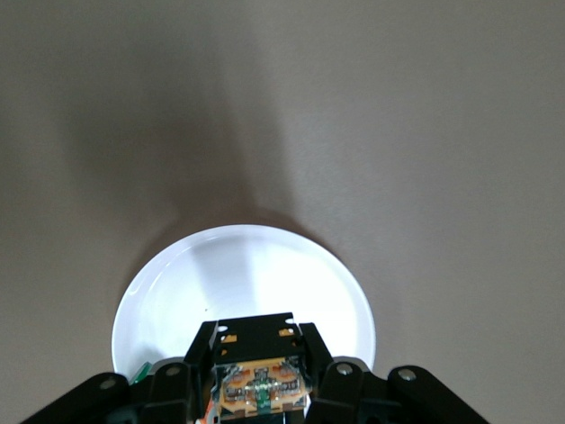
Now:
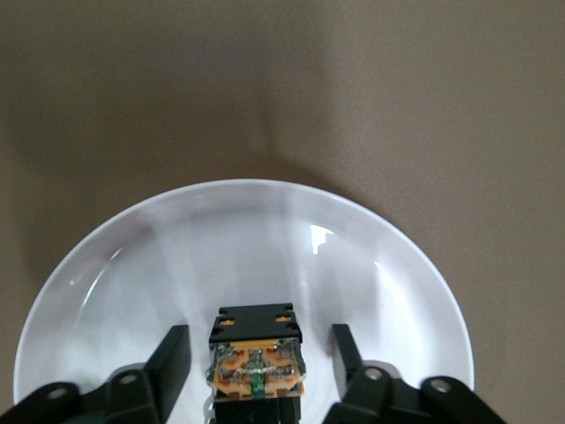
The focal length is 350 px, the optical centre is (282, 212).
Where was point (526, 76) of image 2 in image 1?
[390, 150]
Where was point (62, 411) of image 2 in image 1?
on the gripper
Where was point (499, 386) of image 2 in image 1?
[401, 333]
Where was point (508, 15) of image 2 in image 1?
[374, 118]
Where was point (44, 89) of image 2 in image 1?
[115, 183]
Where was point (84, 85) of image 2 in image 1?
[137, 178]
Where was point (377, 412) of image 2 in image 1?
on the gripper
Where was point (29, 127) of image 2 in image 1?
[108, 204]
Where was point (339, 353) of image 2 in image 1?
on the gripper
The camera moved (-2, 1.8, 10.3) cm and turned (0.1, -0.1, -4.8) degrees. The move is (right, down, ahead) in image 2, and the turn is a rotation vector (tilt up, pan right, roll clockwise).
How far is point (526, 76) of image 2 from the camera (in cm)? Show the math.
Same point in image 1: (390, 150)
Lens distortion: small
Without the rotation = (390, 150) rotated by (-0.1, 0.1, 4.8) degrees = (395, 160)
Disparity in x = 395 - 526 = -131 px
Pixels from centre = 395 - 282 = 113 px
Depth = (focal length * move right - pixels from centre * move ahead) / disparity = (350 * (-2) - 113 * 10.3) / (-131) = (-700 - 1163.9) / (-131) = -1863.9 / (-131) = 14.2 cm
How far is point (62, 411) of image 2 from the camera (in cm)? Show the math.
Same point in image 1: it moves with the camera, so can't triangulate
Estimated depth ≈ 9.8 cm
